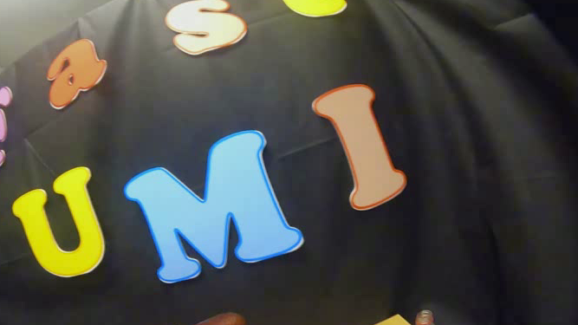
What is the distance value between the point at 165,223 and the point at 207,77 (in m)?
0.395

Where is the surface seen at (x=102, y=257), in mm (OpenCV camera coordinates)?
(-434, 252, 509)

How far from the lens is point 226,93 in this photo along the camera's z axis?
605 mm

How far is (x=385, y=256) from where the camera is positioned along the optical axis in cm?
61.6

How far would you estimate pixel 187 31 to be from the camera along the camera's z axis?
0.630m

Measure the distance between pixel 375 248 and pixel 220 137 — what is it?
1.496ft

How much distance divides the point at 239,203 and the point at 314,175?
0.576 ft

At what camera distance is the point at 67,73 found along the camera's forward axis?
57.4cm

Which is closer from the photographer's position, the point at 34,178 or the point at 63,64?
the point at 34,178

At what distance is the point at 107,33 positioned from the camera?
23.92 inches

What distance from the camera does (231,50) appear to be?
2.055 ft

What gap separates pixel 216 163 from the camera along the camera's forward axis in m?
0.572

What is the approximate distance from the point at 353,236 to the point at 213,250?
316 millimetres

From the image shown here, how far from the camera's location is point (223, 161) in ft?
1.882

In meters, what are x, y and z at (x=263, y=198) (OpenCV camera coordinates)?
(-0.054, 0.084, 0.573)

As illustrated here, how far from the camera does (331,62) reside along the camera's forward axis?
2.125 feet

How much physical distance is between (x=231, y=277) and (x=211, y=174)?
0.262 m

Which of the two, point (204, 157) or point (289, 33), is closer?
point (204, 157)

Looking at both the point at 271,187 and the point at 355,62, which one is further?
the point at 355,62

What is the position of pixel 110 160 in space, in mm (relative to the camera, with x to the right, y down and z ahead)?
(-409, -18, 549)

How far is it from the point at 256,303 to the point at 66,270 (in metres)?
0.507
